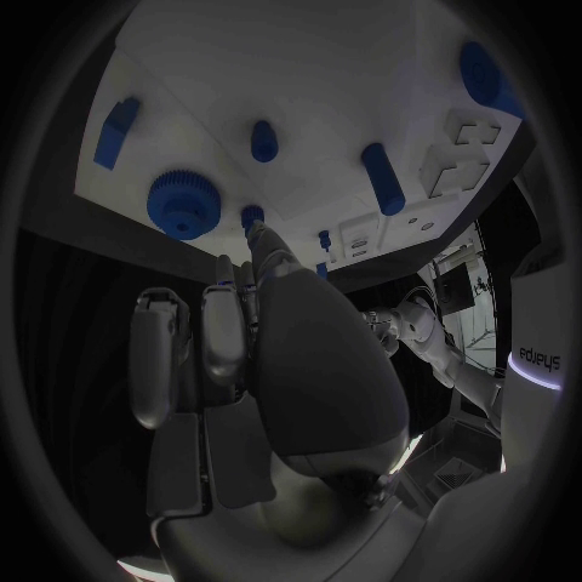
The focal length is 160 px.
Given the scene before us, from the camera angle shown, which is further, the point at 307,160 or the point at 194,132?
the point at 307,160

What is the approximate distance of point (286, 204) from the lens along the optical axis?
123mm

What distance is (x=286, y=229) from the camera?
0.19m

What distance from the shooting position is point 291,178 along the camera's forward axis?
0.327 ft

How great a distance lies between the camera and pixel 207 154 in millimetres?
78

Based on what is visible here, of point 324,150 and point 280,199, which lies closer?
point 324,150

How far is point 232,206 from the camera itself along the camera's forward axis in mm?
132

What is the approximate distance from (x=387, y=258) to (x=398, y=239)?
0.393 feet

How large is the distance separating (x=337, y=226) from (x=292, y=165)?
12.2 cm

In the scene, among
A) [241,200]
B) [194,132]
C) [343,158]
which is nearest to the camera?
[194,132]

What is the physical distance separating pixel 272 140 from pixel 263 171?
30 millimetres

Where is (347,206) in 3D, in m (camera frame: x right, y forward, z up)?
(0.065, 0.160, 0.071)

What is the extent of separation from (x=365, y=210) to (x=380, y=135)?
10.5 centimetres

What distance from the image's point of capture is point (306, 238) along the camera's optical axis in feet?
0.70

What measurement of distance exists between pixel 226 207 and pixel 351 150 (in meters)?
0.10

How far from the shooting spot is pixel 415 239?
0.826ft

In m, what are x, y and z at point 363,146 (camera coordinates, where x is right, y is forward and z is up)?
(0.046, 0.078, 0.069)

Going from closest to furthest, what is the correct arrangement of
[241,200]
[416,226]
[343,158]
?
[343,158] → [241,200] → [416,226]

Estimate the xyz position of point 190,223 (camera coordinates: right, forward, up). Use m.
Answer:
(-0.072, 0.109, 0.040)

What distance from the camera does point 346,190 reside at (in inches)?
4.49

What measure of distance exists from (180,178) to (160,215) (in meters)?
0.03

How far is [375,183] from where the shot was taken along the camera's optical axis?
81 millimetres

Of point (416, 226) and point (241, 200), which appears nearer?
point (241, 200)
